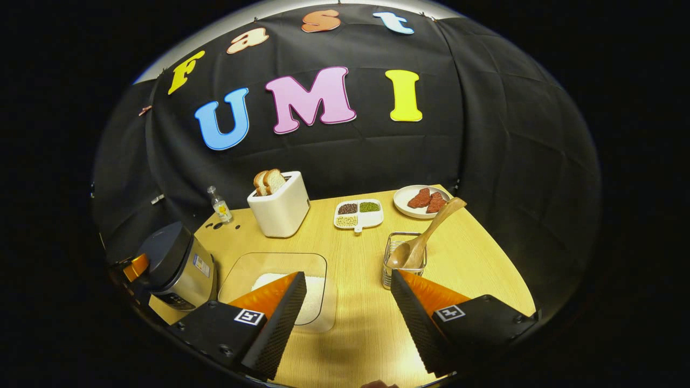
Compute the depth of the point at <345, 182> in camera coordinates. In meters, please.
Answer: 0.80m.
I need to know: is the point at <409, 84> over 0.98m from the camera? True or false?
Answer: False.
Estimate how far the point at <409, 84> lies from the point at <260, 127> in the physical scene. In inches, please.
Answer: 29in.
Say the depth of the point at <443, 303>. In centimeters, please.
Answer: 7cm.
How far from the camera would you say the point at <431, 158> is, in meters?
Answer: 0.81m.
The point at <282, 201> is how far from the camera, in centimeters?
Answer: 47cm.
